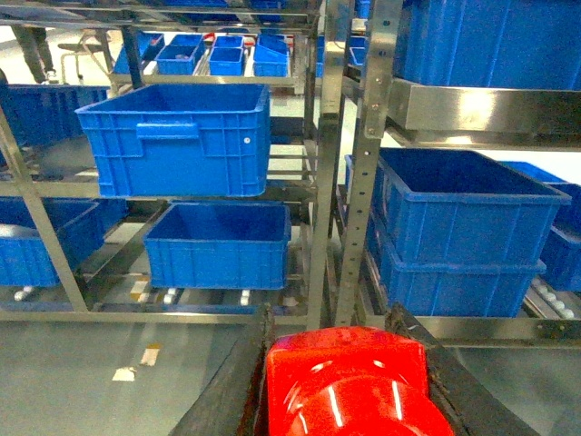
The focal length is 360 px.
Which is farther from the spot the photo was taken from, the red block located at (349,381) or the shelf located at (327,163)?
the shelf
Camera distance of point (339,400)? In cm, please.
roughly 6.3 cm
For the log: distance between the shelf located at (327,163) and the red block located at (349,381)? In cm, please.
roughly 72.0 cm
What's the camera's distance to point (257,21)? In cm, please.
roughly 102.6 cm
